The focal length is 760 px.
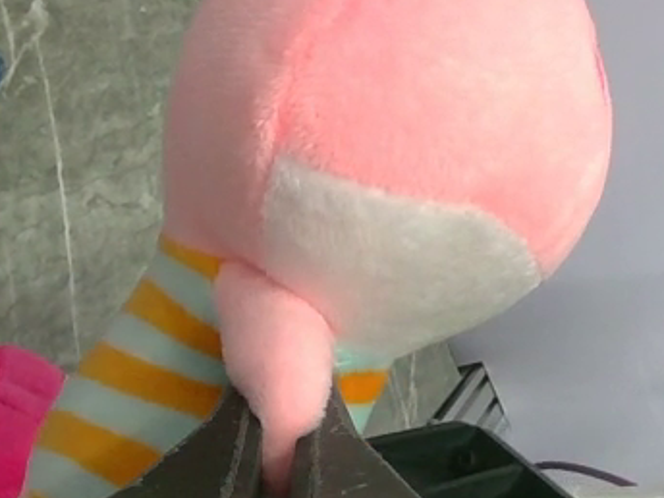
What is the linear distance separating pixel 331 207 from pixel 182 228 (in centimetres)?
3.3

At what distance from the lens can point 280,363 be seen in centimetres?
11.7

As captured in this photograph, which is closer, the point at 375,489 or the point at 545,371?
the point at 375,489

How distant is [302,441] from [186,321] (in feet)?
0.15

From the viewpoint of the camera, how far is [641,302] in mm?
782

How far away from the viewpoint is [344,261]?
0.12 metres

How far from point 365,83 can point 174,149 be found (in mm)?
36

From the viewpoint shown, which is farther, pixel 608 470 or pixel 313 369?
pixel 608 470

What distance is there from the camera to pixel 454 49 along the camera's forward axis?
115 millimetres

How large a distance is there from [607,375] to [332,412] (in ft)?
2.56

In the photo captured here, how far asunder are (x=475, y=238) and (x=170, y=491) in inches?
2.44

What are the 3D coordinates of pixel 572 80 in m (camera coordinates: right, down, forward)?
(0.038, -0.026, 0.121)

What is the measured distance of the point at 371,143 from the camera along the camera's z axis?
11.4 centimetres

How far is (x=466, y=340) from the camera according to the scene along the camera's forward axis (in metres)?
0.89

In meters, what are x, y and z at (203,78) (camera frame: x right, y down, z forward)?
(-0.020, -0.027, 0.121)

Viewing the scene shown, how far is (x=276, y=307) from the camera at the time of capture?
12.4 cm

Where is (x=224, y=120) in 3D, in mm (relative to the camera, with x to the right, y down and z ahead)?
(-17, -20, 118)

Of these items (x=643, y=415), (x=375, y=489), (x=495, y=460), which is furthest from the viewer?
(x=643, y=415)

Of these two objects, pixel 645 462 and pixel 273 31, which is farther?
pixel 645 462

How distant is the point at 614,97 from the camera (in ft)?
2.43

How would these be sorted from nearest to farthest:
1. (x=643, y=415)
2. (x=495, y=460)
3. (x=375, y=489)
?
(x=375, y=489) < (x=495, y=460) < (x=643, y=415)

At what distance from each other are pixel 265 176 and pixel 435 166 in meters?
0.03

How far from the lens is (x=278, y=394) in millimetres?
113
